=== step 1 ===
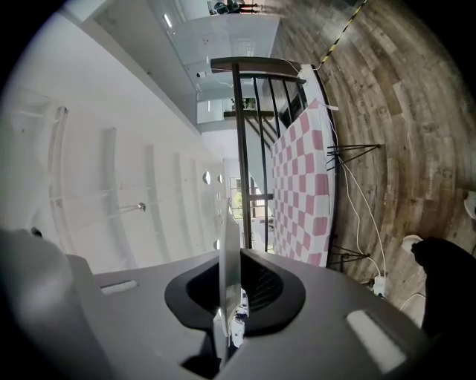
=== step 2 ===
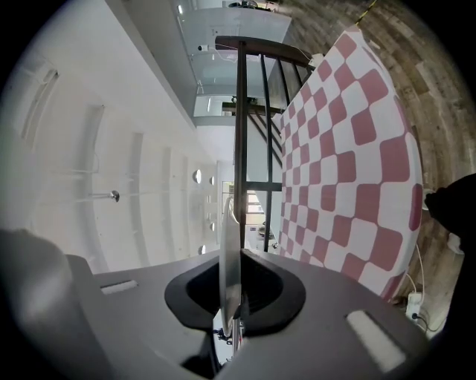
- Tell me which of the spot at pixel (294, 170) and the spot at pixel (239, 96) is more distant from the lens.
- The spot at pixel (239, 96)
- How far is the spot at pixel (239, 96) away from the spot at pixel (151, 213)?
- ~380.7 centimeters
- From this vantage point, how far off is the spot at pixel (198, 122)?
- ~298.1 centimeters
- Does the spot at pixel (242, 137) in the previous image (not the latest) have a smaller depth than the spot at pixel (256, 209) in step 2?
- Yes
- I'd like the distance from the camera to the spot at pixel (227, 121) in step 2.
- ~303.5 centimeters
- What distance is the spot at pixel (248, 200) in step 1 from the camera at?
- ~107.0 centimeters
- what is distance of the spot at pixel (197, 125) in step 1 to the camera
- ~329.4 centimeters
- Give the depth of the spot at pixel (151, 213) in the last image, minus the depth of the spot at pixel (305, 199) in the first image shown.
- 246.9 centimeters
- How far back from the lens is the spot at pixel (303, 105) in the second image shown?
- ~38.5 centimeters
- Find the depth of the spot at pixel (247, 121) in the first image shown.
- ~240.3 centimeters
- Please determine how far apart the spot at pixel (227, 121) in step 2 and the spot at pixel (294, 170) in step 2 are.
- ~329.5 centimeters
